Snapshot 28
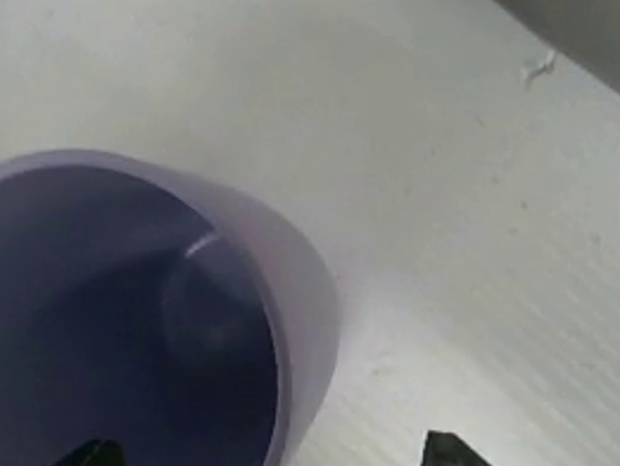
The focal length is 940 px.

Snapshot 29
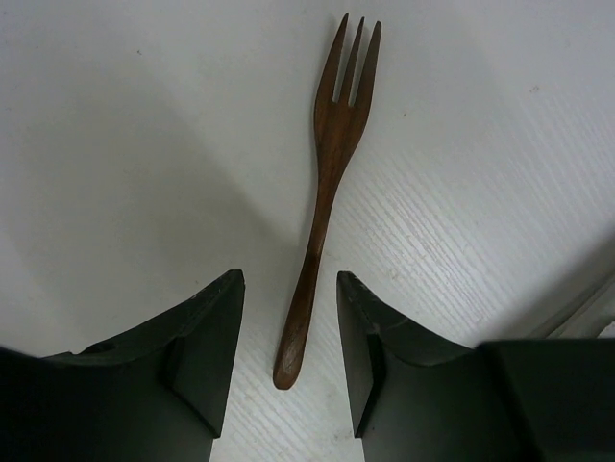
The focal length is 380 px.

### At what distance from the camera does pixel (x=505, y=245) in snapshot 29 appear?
Approximately 17.7 cm.

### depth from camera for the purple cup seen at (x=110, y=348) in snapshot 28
Around 23.3 cm.

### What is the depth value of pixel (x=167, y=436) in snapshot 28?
Around 22.9 cm.

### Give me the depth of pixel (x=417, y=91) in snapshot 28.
Depth: 25.0 cm.

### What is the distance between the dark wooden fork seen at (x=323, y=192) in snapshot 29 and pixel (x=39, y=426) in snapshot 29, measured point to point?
Straight line: 13.3 cm.

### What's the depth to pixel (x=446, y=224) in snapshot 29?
17.3 cm, roughly.

